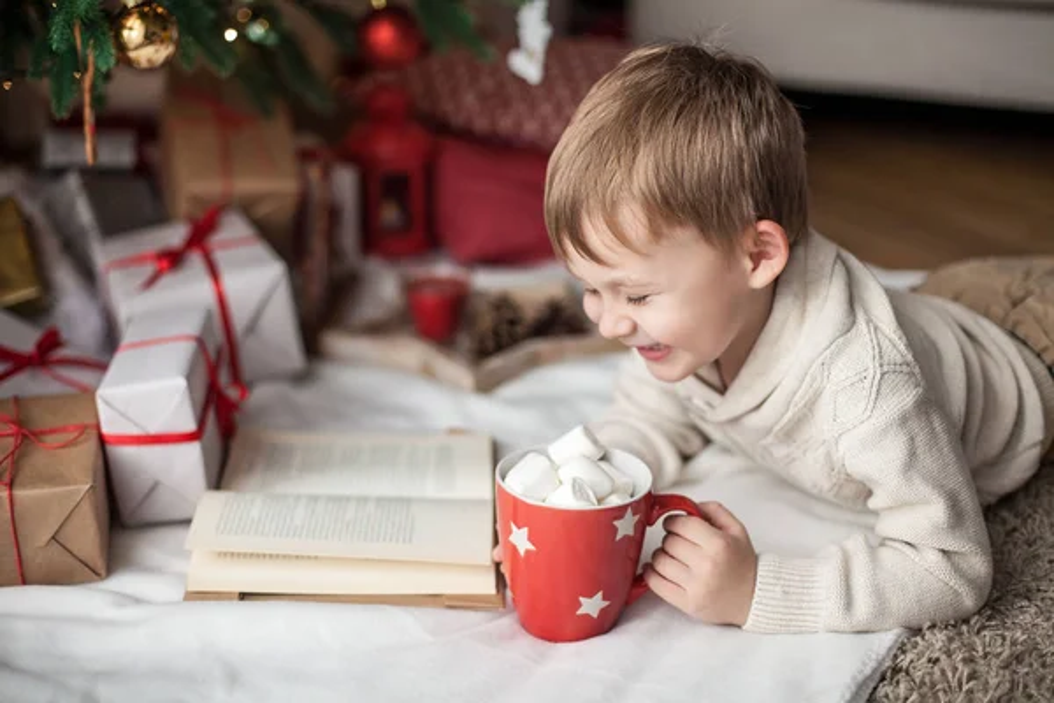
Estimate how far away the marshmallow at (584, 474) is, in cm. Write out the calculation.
Endpoints: (561, 465), (612, 492)
True size ≈ 4.2 cm
Size in the image = √((612 − 561)² + (492 − 465)²) = 58 px
Focal length ≈ 1090 px
Distance = focal length × true size / size in the image = 1090 × 4.2 / 58 = 78.9 cm
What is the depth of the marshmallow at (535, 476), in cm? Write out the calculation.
Endpoints: (512, 492), (548, 456)
True size ≈ 3.8 cm
Size in the image = √((548 − 512)² + (492 − 456)²) = 51 px
Distance = focal length × true size / size in the image = 1090 × 3.8 / 51 = 81.2 cm
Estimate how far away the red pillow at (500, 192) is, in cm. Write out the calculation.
Endpoints: (492, 144), (492, 264)
True size ≈ 19.2 cm
Size in the image = 264 − 144 = 120 px
Distance = focal length × true size / size in the image = 1090 × 19.2 / 120 = 174.4 cm
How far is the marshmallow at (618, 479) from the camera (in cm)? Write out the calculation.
Endpoints: (598, 463), (634, 492)
True size ≈ 3.5 cm
Size in the image = √((634 − 598)² + (492 − 463)²) = 46 px
Distance = focal length × true size / size in the image = 1090 × 3.5 / 46 = 82.9 cm
